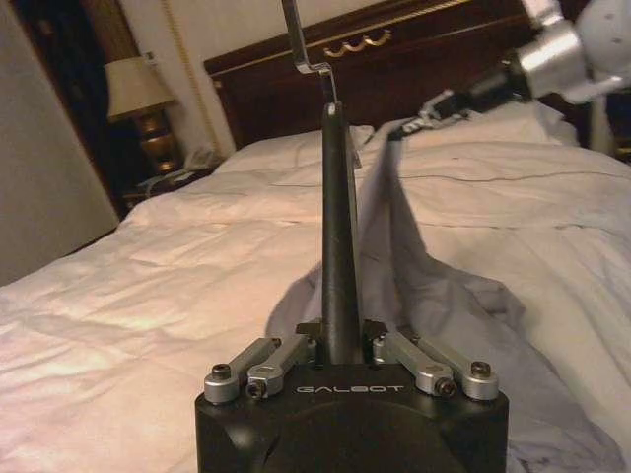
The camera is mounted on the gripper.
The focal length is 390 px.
1. Which lies at the greater depth: the surface at (8, 221) or the surface at (166, 32)? Reply in plain English.
The surface at (8, 221) lies farther out.
2. Is the surface at (81, 140) less than 1 m out from the lens?
no
3. How far is the surface at (184, 15) away from the surface at (610, 403) (m)? Reply in plain English.
About 2.69 m.
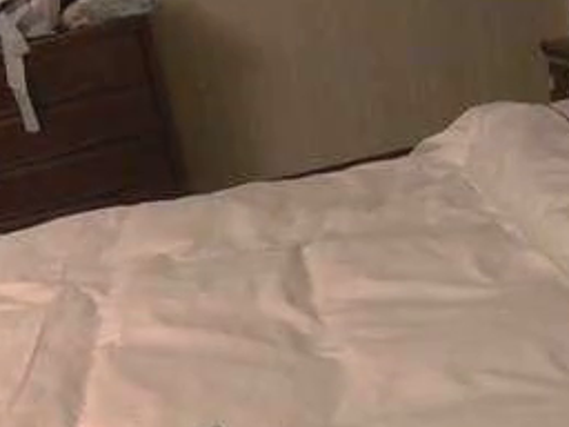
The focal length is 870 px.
4. Which lies at the greater depth: the surface at (81, 41) or the surface at (34, 323)? Reply in plain English.
The surface at (81, 41) lies farther out.
5. Is the surface at (101, 25) less than 7 m out from the lens?
yes
6. How far is the surface at (101, 25) away from the surface at (123, 196) (m)? Reply in plain English.
About 0.60 m.
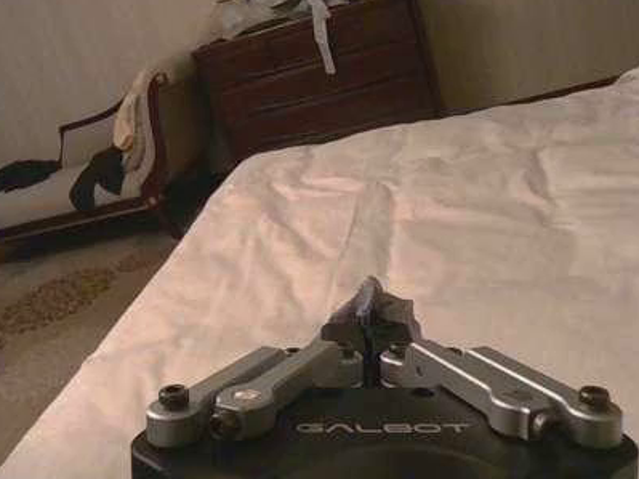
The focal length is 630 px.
7. Which lies at the greater depth: the surface at (298, 322) or the surface at (80, 104)? Reply in plain English.
The surface at (80, 104) lies farther out.
8. Is the surface at (18, 177) less than 7.1 m out from the lens?
yes
9. How far is the surface at (120, 2) away from the surface at (298, 322) (m)? Reply in plain English.
About 3.32 m.
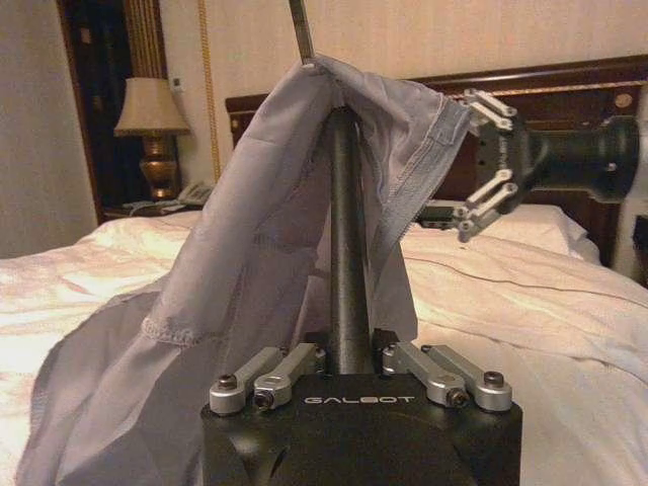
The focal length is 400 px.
10. Which lies at the greater depth: the surface at (601, 231) or the surface at (504, 281)? Reply in plain English.
The surface at (601, 231) lies farther out.
11. Is the surface at (236, 106) less than 0.9 m out from the lens?
no
12. How far is the surface at (236, 106) away from the surface at (193, 130) (m)? Reply in plain English.
About 0.49 m.
